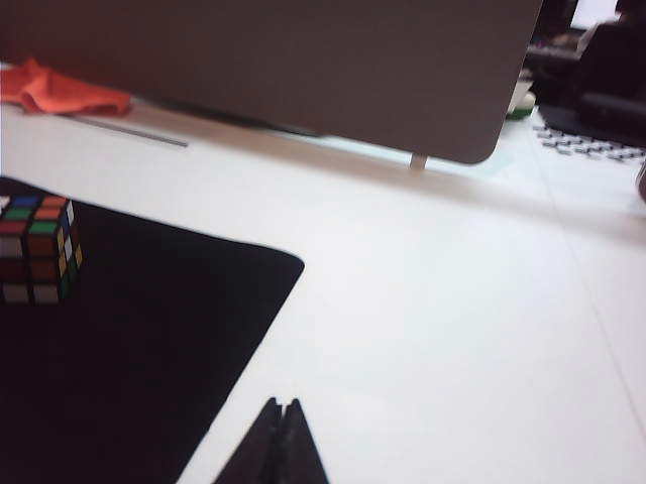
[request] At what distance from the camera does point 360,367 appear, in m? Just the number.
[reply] 0.326
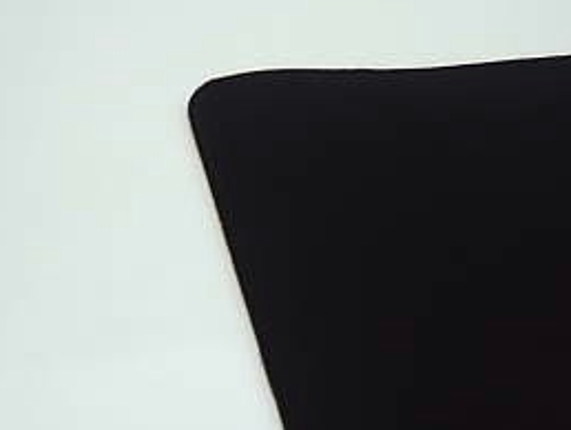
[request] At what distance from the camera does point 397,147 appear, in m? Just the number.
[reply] 0.369
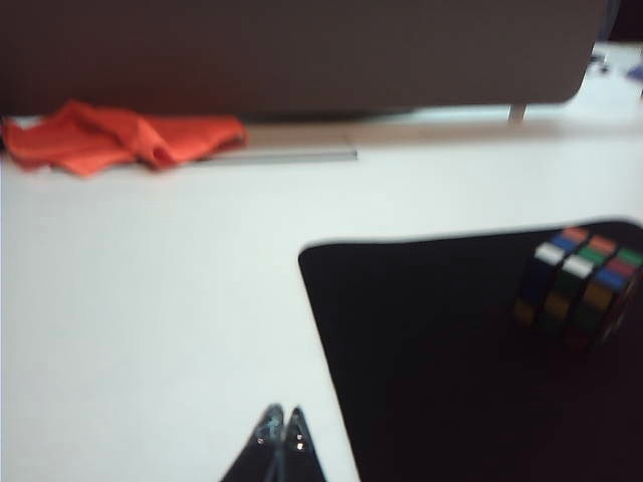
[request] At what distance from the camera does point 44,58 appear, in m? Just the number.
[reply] 0.578
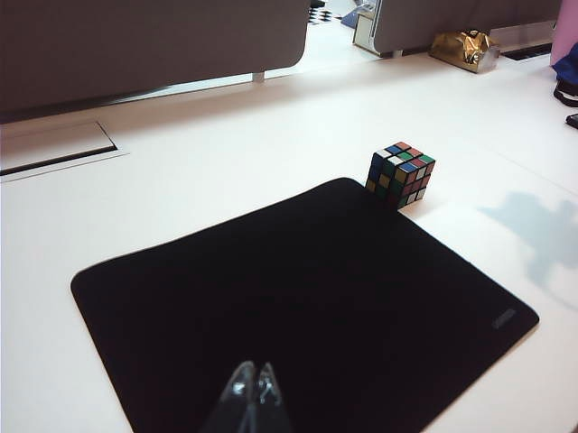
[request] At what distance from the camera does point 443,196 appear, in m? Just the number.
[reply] 0.564
